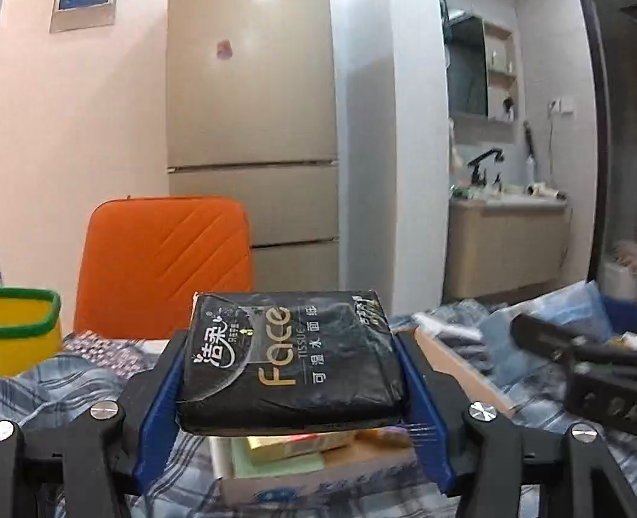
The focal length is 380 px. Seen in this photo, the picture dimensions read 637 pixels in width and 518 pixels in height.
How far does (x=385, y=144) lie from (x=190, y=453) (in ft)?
4.256

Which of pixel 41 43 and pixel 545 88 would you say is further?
pixel 545 88

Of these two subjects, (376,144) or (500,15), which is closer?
(376,144)

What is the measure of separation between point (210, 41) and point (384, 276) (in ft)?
3.459

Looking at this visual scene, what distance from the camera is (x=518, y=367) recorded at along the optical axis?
180 mm

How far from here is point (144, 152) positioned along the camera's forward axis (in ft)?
4.588

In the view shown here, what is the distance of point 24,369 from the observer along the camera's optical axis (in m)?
0.287

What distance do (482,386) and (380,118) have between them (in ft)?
4.095

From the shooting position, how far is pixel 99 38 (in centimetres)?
120.5

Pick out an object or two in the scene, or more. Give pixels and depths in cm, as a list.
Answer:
- yellow bin [8,330]: 27.8 cm
- black tissue pack [291,362]: 10.4 cm
- fridge [251,89]: 101.1 cm
- cardboard box [327,479]: 22.4 cm

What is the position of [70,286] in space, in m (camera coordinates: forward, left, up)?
(1.428, 1.116, -0.137)

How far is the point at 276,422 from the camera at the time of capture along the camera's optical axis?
0.302ft

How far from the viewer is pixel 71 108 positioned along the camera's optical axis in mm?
1247

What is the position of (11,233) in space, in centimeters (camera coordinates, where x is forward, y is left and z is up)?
(127.2, 138.6, 9.9)

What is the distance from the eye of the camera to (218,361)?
0.332 feet

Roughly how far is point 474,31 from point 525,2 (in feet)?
1.983

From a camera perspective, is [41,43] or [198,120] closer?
[198,120]

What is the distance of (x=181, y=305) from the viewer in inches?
25.80
